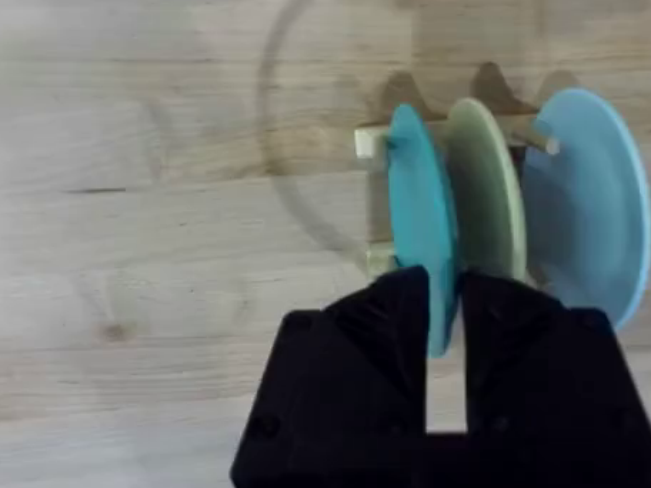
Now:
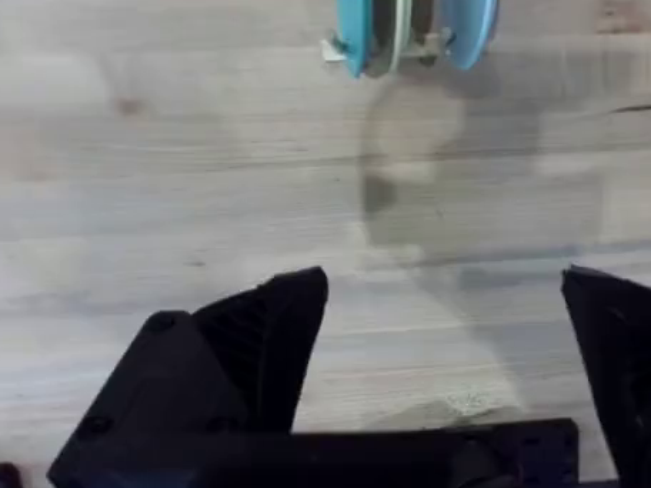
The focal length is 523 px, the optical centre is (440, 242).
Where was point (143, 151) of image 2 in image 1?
[137, 381]
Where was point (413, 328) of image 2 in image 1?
out of view
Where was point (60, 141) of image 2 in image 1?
[27, 376]
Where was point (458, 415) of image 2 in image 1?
out of view
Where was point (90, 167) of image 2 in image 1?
[70, 402]
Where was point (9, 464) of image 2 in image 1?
out of view
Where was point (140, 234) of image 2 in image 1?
[140, 469]
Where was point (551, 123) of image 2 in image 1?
[645, 319]
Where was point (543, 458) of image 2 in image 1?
out of view
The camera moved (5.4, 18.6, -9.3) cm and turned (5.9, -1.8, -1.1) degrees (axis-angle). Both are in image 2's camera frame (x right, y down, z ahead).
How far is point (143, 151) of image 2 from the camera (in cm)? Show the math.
In image 1: (137, 381)
Lens distortion: small
Corrected for the turn = (137, 381) rotated by (-5.9, 1.8, 1.1) degrees = (146, 432)
Shift in y = 432 - 151 = 281 px
Pixels from centre = 432 - 242 = 190 px
Depth = (focal length * move down - pixels from centre * move ahead) / shift = (523 * 18.6 - 190 * (-9.3)) / 281 = (9727.8 - (-1767)) / 281 = 11494.8 / 281 = 40.9 cm
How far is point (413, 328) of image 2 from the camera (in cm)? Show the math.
In image 1: out of view, so can't triangulate
Depth by eye ~ 45.5 cm
